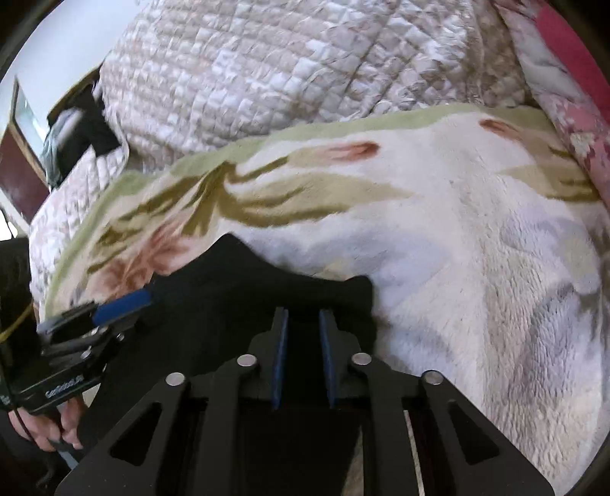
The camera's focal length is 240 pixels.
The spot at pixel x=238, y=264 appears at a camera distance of 15.5 cm.
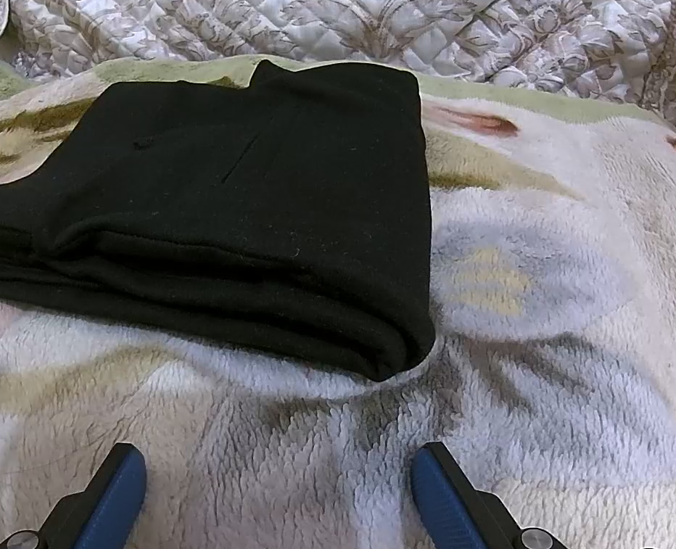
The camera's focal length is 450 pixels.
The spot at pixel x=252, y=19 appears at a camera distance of 38.0 cm.
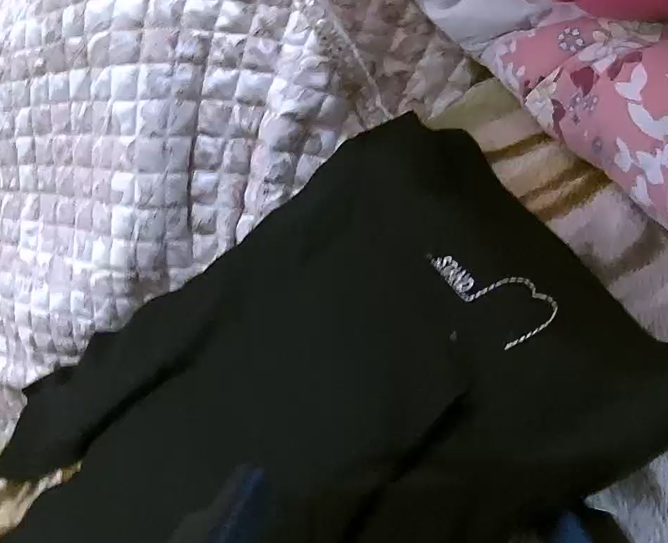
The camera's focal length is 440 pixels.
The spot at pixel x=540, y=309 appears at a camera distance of 12.7 cm.
